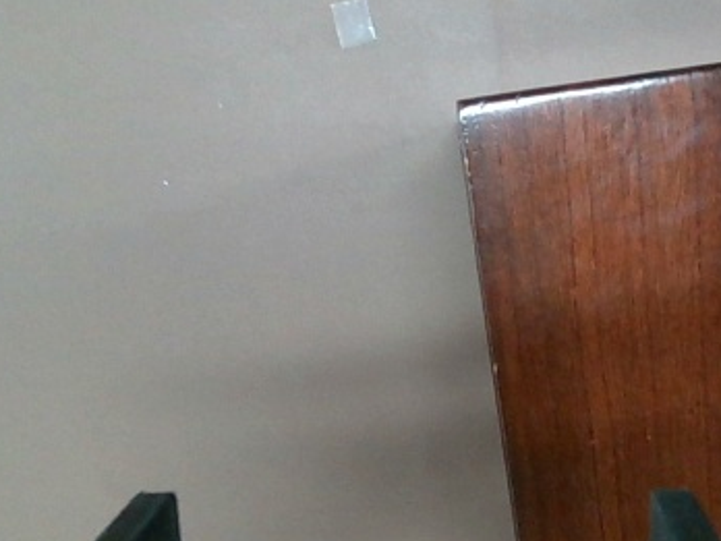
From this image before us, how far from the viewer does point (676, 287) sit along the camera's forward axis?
0.324m

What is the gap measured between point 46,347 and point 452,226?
29.1cm

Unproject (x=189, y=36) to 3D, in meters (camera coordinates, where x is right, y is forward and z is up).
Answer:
(-0.112, 0.538, 0.155)

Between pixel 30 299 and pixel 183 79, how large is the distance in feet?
0.604

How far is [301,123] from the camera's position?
537 mm

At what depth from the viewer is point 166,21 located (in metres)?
0.538

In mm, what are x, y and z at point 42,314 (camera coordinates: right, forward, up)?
(-216, 574, -29)

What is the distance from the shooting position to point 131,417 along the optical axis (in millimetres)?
576

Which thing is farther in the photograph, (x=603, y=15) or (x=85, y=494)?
(x=85, y=494)

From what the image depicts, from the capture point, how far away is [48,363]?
57.8cm

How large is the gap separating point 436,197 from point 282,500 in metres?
0.235

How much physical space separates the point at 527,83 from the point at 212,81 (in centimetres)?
20.9

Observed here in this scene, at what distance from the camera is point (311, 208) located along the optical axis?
54.4 centimetres

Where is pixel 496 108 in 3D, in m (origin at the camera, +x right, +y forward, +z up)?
(0.056, 0.323, 0.066)

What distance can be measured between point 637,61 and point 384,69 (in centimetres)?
16.7

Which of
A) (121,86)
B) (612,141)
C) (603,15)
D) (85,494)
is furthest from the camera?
(85,494)

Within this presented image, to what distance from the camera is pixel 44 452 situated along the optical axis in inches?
23.09

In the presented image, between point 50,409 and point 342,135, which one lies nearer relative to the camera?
point 342,135

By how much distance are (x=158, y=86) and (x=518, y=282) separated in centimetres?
31.9

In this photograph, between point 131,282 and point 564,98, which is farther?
point 131,282

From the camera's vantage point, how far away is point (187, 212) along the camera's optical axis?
1.816ft

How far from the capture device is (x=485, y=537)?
0.560 metres

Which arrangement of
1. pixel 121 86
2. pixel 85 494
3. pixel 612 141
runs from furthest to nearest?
pixel 85 494 → pixel 121 86 → pixel 612 141
